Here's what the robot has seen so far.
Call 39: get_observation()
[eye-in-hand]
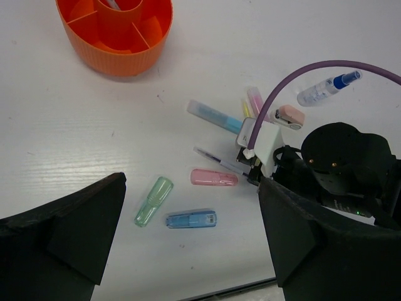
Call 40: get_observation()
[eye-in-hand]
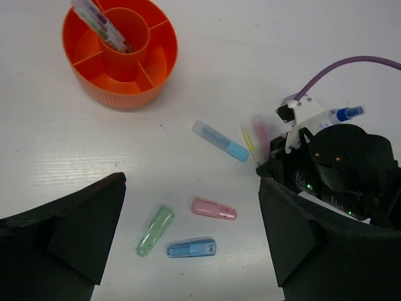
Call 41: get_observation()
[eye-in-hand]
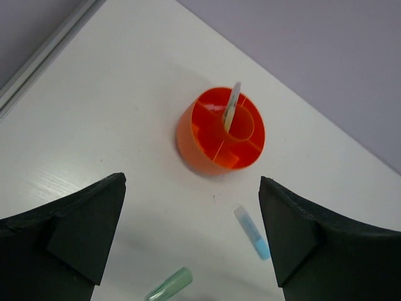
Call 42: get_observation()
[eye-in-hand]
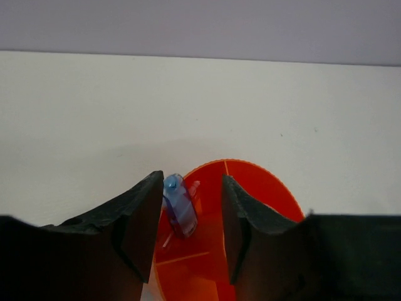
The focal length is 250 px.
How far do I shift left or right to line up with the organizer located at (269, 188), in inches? right: 2.9
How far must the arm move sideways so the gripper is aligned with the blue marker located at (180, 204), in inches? left: 0.3
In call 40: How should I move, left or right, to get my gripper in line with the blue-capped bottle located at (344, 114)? right
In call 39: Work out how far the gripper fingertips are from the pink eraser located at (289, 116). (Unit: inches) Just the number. 14.5
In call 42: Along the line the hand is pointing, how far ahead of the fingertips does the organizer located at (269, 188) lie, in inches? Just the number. 1.9
